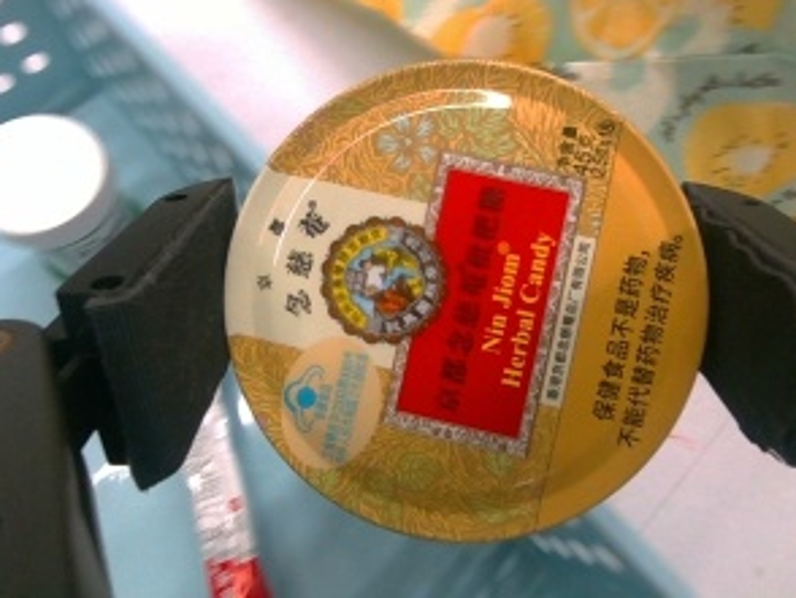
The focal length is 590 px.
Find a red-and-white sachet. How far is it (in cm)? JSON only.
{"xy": [226, 529], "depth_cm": 18.0}
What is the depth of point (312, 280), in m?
0.08
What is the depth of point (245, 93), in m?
0.26
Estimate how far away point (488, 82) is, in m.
0.08
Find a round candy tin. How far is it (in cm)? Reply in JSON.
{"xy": [464, 299], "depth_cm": 7.8}
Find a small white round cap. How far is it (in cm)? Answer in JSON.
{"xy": [36, 182], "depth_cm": 17.4}
